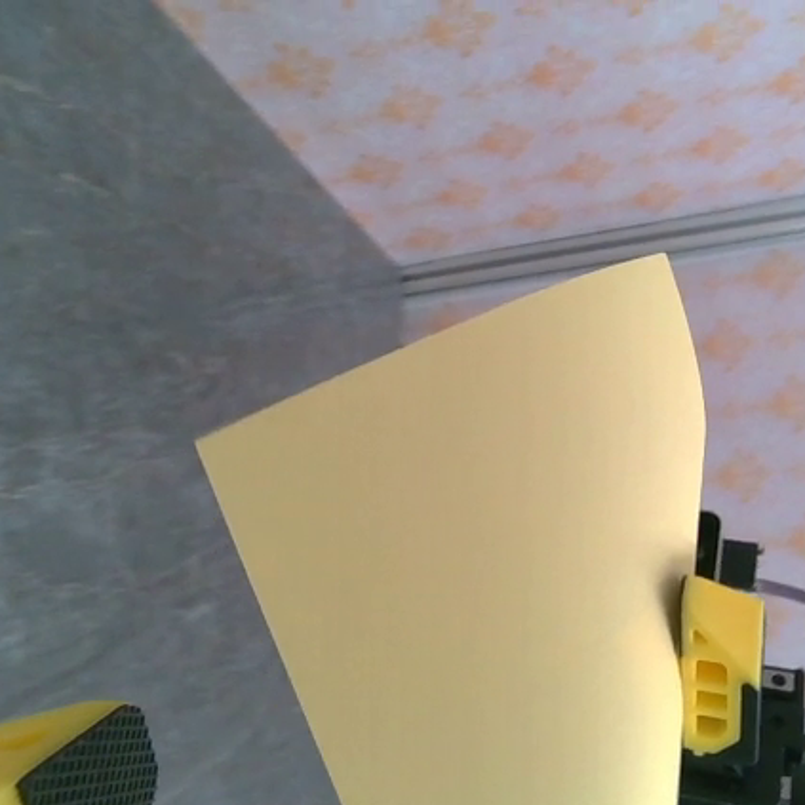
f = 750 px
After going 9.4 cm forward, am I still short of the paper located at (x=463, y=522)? Yes.
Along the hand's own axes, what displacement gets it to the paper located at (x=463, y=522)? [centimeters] The gripper should go 0.9 cm left, 5.3 cm down and 14.2 cm forward.
